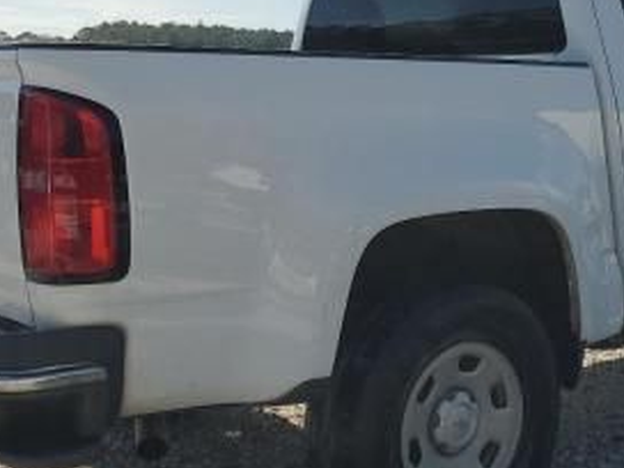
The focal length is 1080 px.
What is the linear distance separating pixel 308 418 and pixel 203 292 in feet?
2.03

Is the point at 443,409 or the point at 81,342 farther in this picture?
the point at 443,409

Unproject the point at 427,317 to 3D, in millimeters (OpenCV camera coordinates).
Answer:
(335, 241, 3091)

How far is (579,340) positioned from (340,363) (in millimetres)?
923

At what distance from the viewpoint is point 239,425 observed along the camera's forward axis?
14.9 ft

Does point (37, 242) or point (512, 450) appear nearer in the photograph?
point (37, 242)

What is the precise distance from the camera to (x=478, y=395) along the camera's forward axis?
3291mm

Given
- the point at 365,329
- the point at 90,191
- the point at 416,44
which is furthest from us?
the point at 416,44

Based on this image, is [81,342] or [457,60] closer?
[81,342]

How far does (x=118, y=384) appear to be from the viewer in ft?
8.85

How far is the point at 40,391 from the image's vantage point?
101 inches

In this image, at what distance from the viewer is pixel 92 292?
2.64m

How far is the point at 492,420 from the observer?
10.9 ft

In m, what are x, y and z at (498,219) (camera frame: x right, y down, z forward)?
(0.59, -0.05, 3.36)

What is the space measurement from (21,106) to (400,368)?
4.02ft

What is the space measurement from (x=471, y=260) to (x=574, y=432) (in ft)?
4.51

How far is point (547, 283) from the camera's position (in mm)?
3566

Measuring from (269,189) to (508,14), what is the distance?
5.02 ft

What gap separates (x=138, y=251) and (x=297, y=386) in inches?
23.7

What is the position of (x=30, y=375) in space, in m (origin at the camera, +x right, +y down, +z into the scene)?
(-0.64, 0.32, 2.58)

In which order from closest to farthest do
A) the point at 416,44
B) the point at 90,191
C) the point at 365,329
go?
the point at 90,191 < the point at 365,329 < the point at 416,44

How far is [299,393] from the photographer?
9.70ft

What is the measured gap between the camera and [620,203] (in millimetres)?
3521
